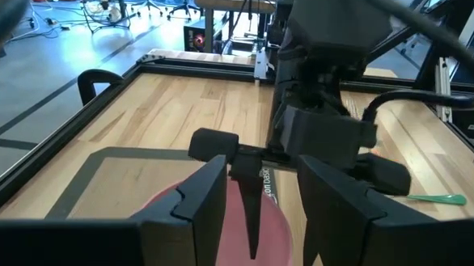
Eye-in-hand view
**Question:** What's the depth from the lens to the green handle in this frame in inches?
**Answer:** 15.1

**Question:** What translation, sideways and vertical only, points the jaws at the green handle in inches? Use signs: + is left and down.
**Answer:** (-12.3, +7.2)

